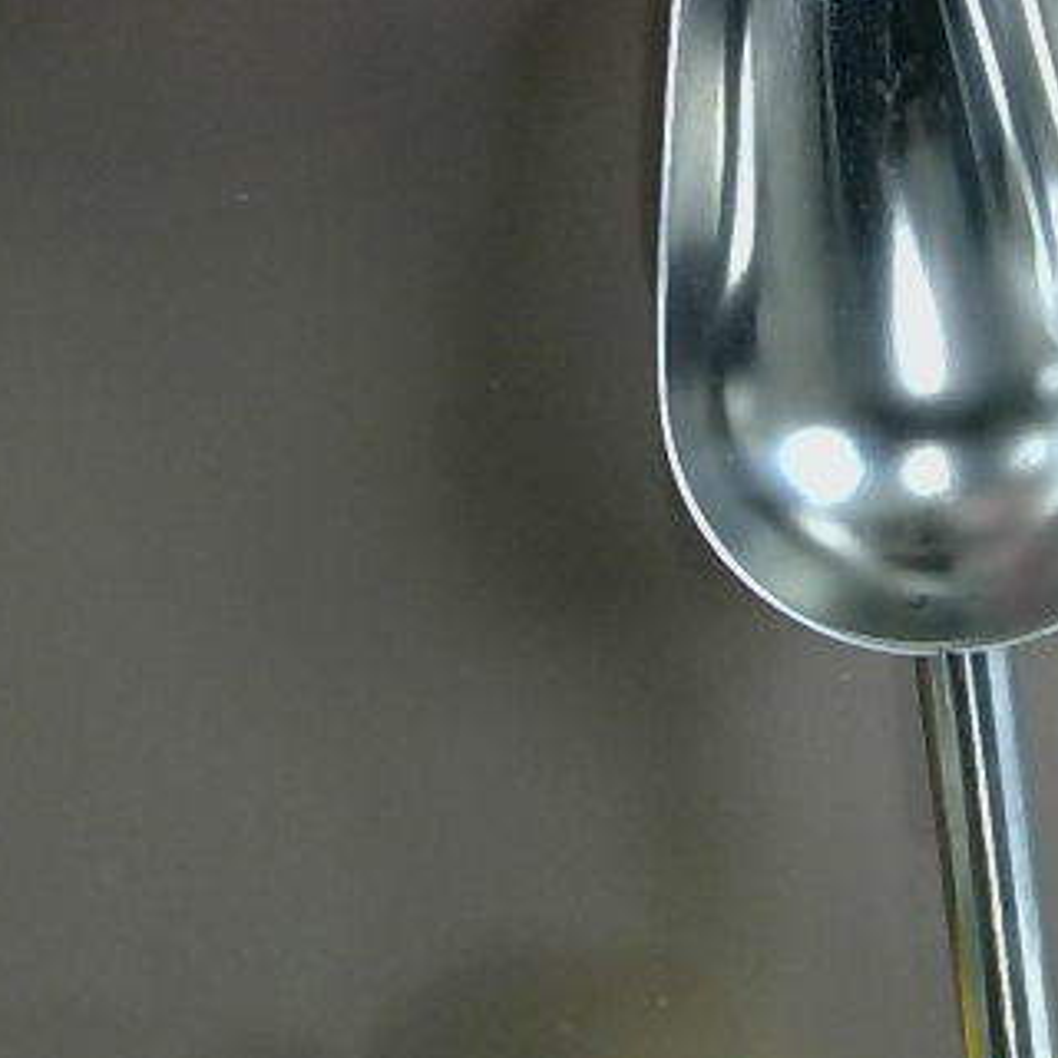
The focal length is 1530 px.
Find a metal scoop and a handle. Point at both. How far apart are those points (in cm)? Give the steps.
Metal scoop: pixel (937, 345), depth ~ 28.6 cm
Handle: pixel (967, 686), depth ~ 27.7 cm
Gap in the image plane ~ 6.2 cm
Depth gap = 28.6 - 27.7 = 0.9 cm
Straight-line distance = sqrt(gap in the image plane**2 + depth gap**2) = sqrt(6.2**2 + 0.9**2) = 6.3 cm
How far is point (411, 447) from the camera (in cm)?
31.2
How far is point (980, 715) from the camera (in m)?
0.278
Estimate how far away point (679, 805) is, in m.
0.336
